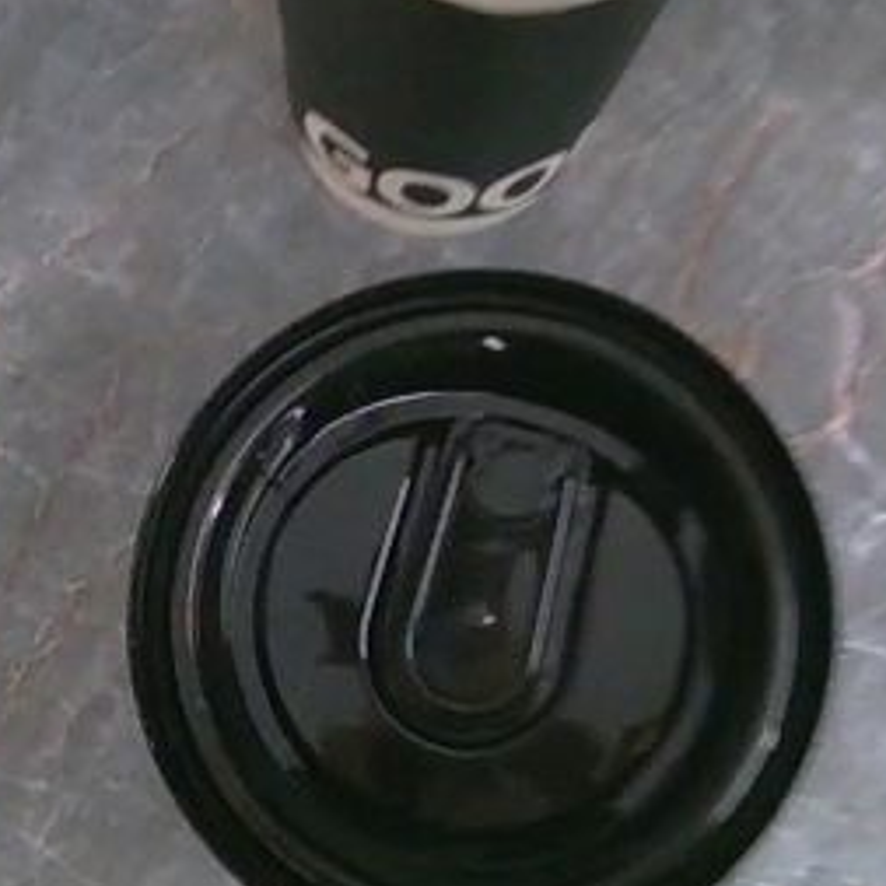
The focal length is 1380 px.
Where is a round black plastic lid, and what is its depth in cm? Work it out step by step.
Position in the image: (481, 639)
Edges: (131, 623), (831, 623)
Span in the image = 831 − 131 = 700 px
Actual span ≈ 9.0 cm
Depth = focal length × actual span ÷ span in the image = 1380 × 9.0 ÷ 700 = 17.7 cm
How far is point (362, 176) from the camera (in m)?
0.280
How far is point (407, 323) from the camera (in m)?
0.180
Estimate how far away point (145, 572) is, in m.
0.180
